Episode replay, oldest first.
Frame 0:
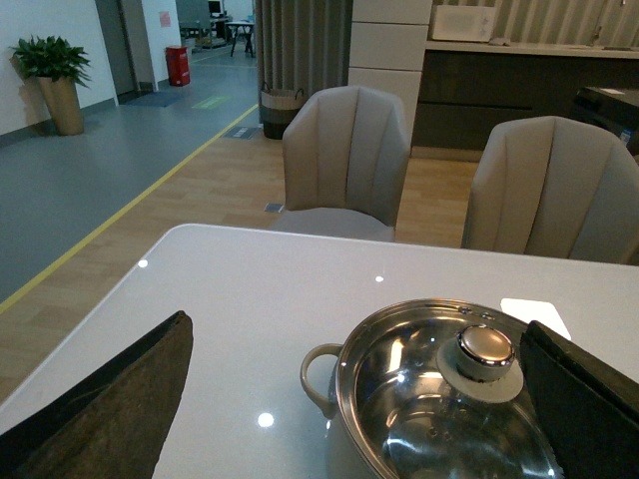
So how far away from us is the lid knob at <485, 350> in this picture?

That's 33.3 cm.

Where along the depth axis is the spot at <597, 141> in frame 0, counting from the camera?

Looks like 105.4 cm.

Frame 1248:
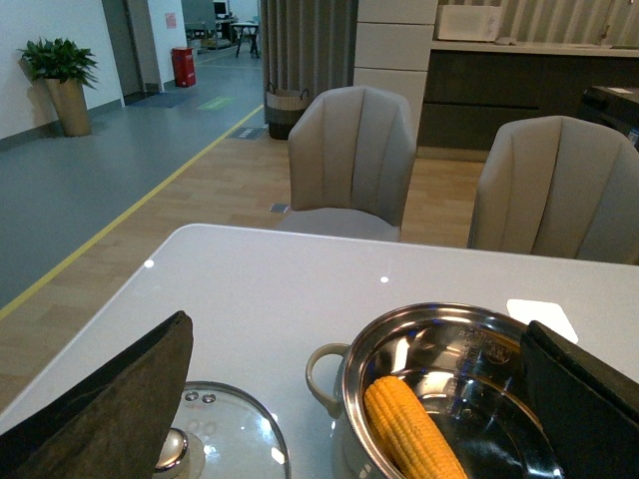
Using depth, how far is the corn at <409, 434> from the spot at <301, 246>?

Around 52.8 cm.

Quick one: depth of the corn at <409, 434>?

About 34.6 cm from the camera.

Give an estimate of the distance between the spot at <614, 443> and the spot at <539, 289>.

73.0 cm or so.

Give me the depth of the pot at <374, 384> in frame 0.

Looks like 41.5 cm.

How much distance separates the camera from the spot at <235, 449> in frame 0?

Maybe 43.6 cm.

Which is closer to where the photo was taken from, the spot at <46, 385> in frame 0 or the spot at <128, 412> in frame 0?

The spot at <128, 412> in frame 0 is nearer.

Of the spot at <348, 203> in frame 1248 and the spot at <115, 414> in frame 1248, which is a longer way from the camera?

The spot at <348, 203> in frame 1248 is farther.

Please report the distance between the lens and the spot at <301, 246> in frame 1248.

Depth: 83.5 cm.

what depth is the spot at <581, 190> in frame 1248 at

110.2 cm.

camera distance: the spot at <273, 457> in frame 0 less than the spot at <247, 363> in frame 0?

Yes

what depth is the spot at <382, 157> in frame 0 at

It's 137.9 cm away.

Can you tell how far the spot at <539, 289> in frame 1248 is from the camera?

The spot at <539, 289> in frame 1248 sits about 71.5 cm away.

